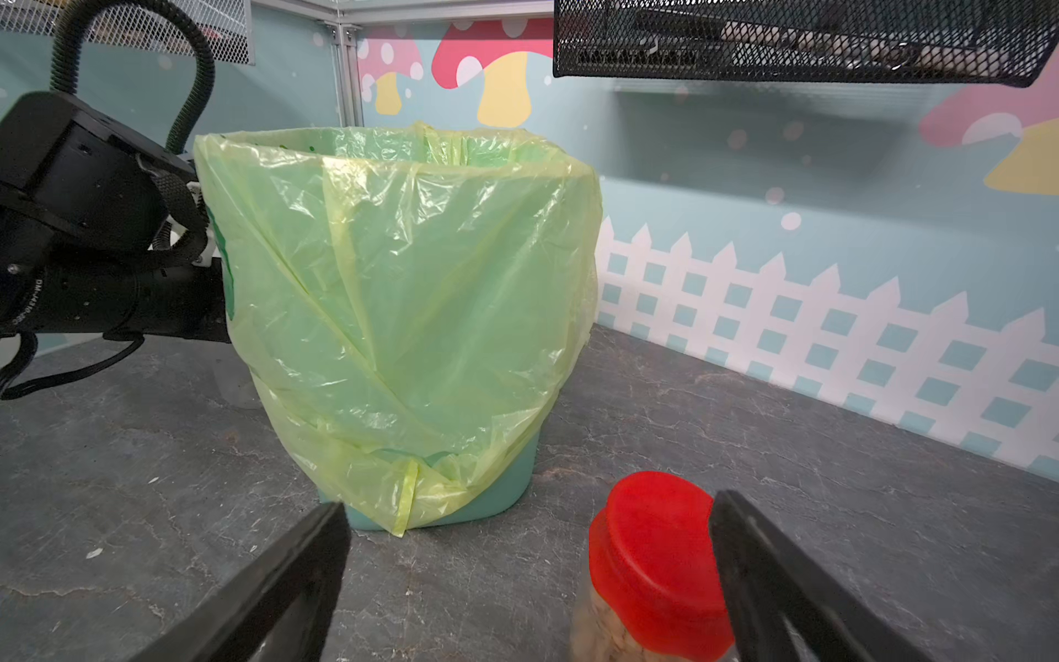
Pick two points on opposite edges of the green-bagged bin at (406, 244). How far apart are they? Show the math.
Physical size: about 30.3 cm
Edges: (395, 130), (418, 526)
Apparent size = sqrt((418 - 395)^2 + (526 - 130)^2) = 397 px
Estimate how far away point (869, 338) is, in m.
0.48
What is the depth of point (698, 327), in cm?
58.4
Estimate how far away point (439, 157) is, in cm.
34.6
